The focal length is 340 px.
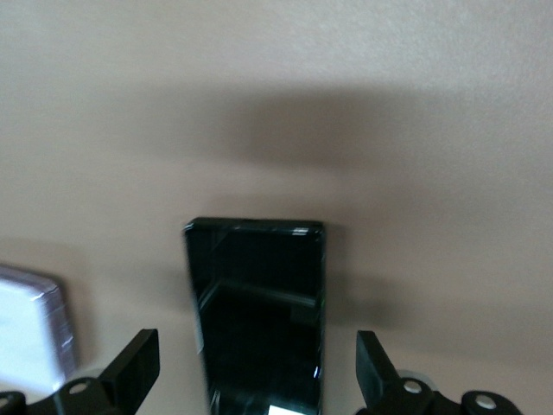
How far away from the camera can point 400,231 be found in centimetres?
15.5

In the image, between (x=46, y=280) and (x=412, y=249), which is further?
(x=46, y=280)

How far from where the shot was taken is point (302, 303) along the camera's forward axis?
0.165 m

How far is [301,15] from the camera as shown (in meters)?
0.126

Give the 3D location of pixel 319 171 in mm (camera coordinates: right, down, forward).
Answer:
(18, -18, 150)

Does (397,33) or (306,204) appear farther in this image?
(306,204)

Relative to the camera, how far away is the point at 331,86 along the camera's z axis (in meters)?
0.135

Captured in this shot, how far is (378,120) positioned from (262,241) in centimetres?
7.3

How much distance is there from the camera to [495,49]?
0.120 m

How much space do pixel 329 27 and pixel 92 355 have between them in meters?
0.254

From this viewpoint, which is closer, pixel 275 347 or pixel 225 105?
pixel 225 105

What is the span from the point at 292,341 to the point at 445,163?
0.114m

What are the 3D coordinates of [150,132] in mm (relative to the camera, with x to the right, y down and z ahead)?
(-61, -37, 157)

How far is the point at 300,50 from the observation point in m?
0.132

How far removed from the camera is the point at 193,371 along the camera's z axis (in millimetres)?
221

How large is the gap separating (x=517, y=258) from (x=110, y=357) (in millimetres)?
253

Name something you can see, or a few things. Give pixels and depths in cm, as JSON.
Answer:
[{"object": "long black phone", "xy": [257, 310], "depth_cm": 17.1}, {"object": "pale lavender-white phone", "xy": [33, 324], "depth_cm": 20.9}]

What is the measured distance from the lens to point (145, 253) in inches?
7.42
